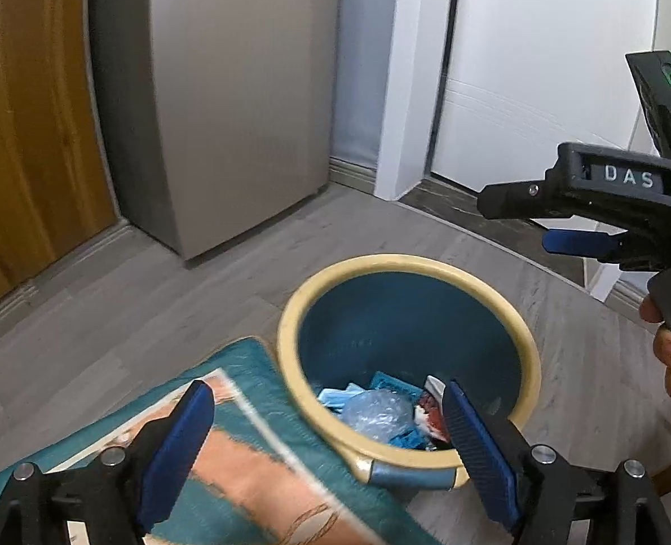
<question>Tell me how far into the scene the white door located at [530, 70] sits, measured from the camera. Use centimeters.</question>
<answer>The white door located at [530, 70] sits about 88.3 cm away.</answer>
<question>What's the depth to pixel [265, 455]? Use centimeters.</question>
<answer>24.2 cm or so.</answer>
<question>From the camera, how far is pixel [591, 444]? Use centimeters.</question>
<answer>About 46.9 cm from the camera.</answer>
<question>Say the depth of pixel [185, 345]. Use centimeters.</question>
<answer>Around 61.0 cm.</answer>
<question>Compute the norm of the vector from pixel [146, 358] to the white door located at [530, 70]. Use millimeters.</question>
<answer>The distance is about 1357 mm.</answer>
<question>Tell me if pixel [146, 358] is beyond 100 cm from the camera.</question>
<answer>No</answer>
